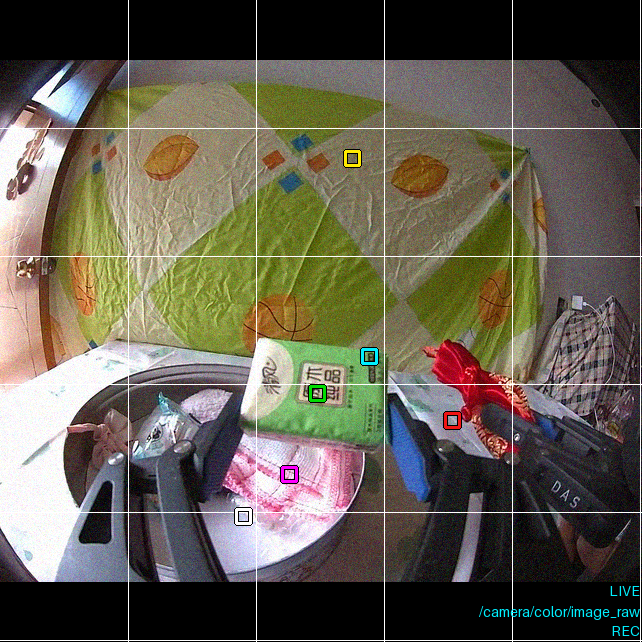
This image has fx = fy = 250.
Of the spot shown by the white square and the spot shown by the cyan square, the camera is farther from the spot shown by the white square.
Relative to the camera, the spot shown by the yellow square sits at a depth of 40.6 centimeters.
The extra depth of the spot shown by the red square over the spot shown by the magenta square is 19.2 centimeters.
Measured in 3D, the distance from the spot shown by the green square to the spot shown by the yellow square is 49.7 centimeters.
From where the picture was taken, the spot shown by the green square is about 10.6 centimeters away.
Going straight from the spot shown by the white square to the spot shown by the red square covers 34.9 centimeters.
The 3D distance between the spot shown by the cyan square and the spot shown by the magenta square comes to 10.6 centimeters.
